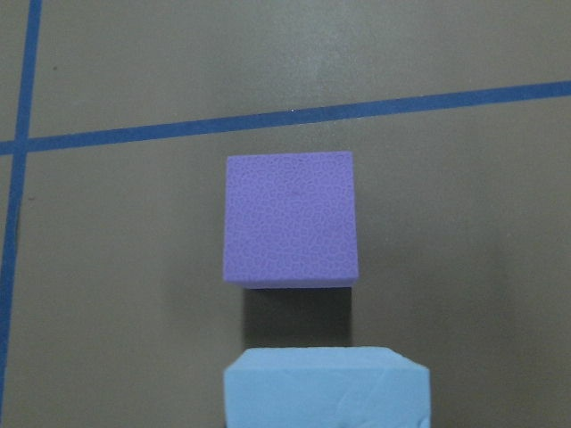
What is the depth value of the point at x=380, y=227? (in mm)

244 millimetres

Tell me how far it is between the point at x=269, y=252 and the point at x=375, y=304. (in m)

0.083 metres

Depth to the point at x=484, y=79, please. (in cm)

25.7 centimetres

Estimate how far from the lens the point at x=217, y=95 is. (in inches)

10.8 inches

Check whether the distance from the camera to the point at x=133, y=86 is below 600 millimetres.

yep

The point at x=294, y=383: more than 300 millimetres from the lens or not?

nope

